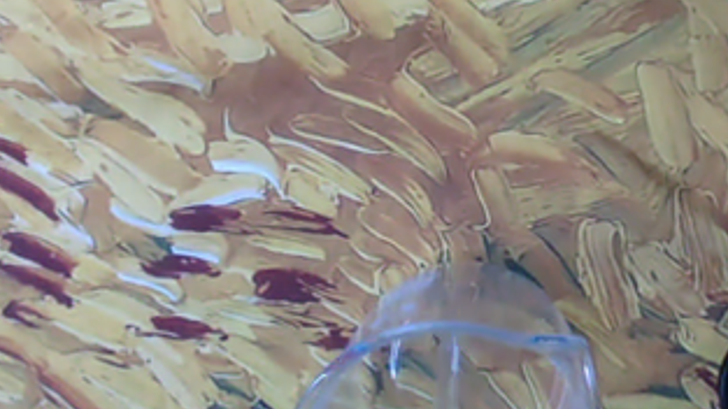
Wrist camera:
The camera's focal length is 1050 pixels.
How far are point 394,307 and point 317,345 from each other in mm?
31

distance point 429,133 and point 477,112
Give it in mm.
19

How far away does point 61,333 sit from the point where this was shot in mm?
396

Distance from camera to point 477,112: does it exceed 720 millimeters?
no

